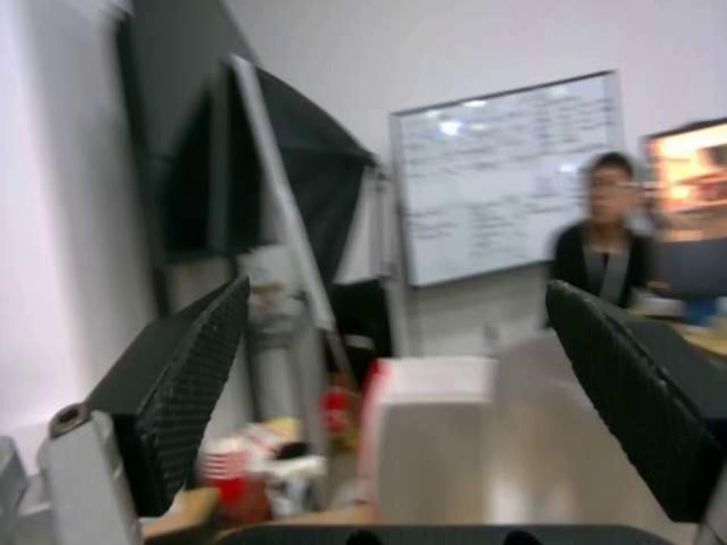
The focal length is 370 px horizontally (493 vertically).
The camera depth at pixel (656, 43) is 2.42 m.
The camera's distance to pixel (313, 250) comes out to 1.24 m.
In the depth comparison of pixel (304, 362) and pixel (95, 357), the closer one is pixel (95, 357).
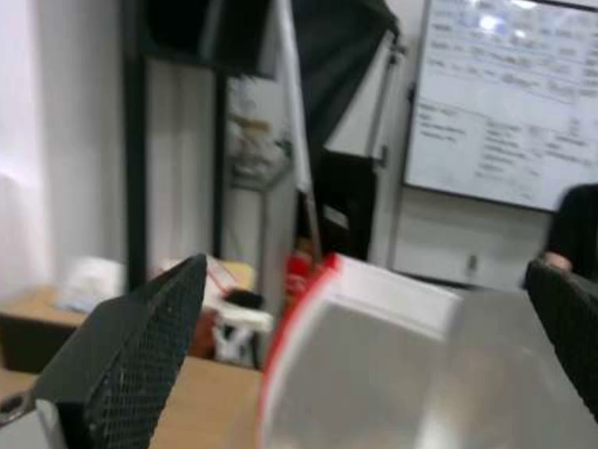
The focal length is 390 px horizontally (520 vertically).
The camera depth at pixel (19, 95) is 0.71 m.
The camera's distance to pixel (332, 106) comes out to 1.23 m.
In the depth comparison of pixel (511, 135) and pixel (68, 170), the closer one is pixel (68, 170).
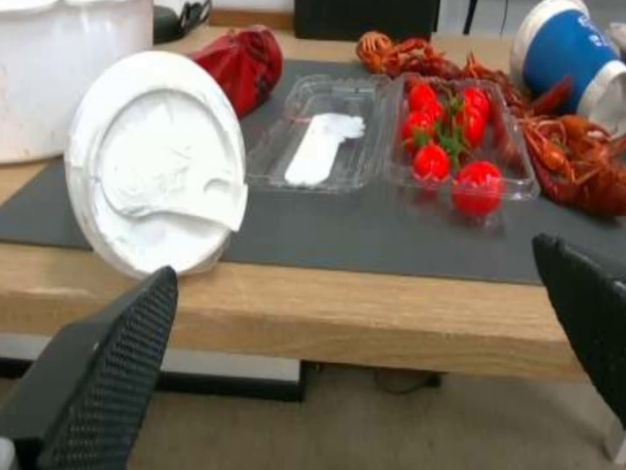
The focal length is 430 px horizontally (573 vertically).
The camera depth at pixel (10, 311) is 0.24 m.
The camera's distance to pixel (89, 28) comes out to 0.32 m.
In the depth comparison of pixel (374, 263) and pixel (580, 446), the closer one is pixel (374, 263).
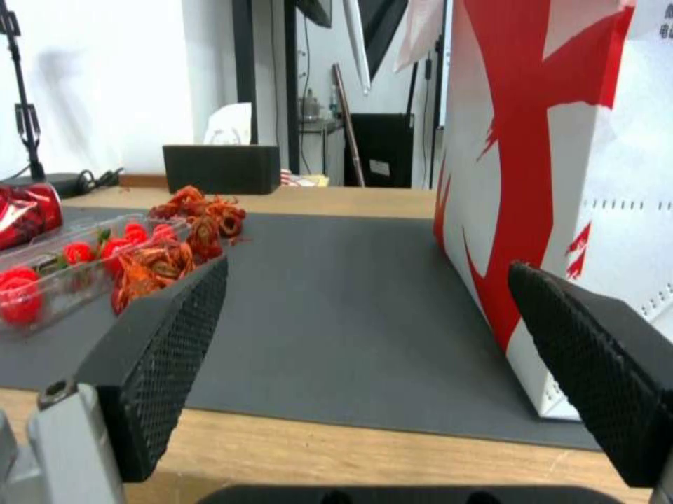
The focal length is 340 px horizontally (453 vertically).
The camera depth at pixel (127, 237) is 0.39 m.
The camera's distance to pixel (350, 176) comes out to 2.70 m.
In the depth comparison of pixel (148, 363) and pixel (103, 138), the closer one is pixel (148, 363).
